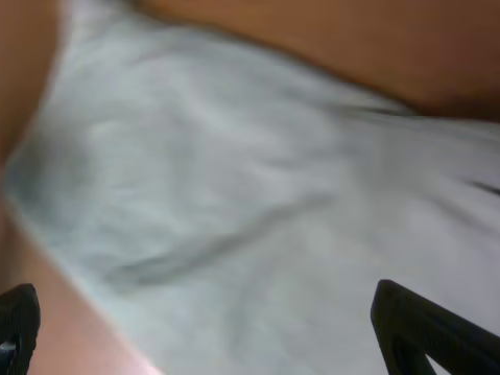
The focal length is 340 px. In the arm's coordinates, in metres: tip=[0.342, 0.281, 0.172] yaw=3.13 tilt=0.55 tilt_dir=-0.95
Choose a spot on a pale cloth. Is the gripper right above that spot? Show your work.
Pale cloth: at (268, 209)
Going straight down, the gripper lands at: (282, 232)
Offset right in the picture ~ -0.010 m
Offset up in the picture ~ 0.017 m
Picture right, in the arm's axes = (cos(yaw), sin(yaw)) = (cos(3.13), sin(3.13)) = (-1.000, 0.012)
Picture up, in the arm's axes = (-sin(yaw), cos(yaw)) = (-0.012, -1.000)
Move = offset right * picture right + offset up * picture up = -0.010 * (-1.000, 0.012) + 0.017 * (-0.012, -1.000) = (0.010, -0.017) m
Goal = tip + move = (0.342, 0.281) + (0.010, -0.017) = (0.352, 0.264) m
Distance to move = sqrt(0.010**2 + (-0.017)**2) = 0.01972 m
Lined up (within 0.02 m)? 0.01972 < 0.02, so yes
